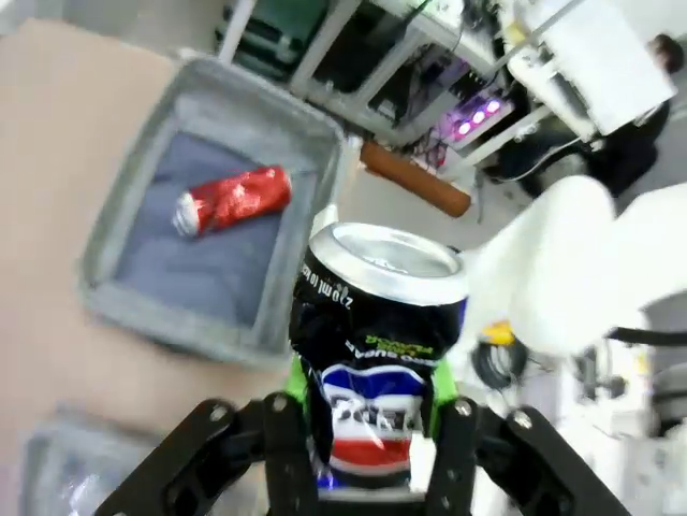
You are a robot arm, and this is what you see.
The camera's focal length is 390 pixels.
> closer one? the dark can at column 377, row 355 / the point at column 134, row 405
The dark can at column 377, row 355 sits closer.
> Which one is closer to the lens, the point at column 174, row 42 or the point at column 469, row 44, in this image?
Going with the point at column 469, row 44.
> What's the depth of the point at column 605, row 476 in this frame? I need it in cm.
It's 71.9 cm away.
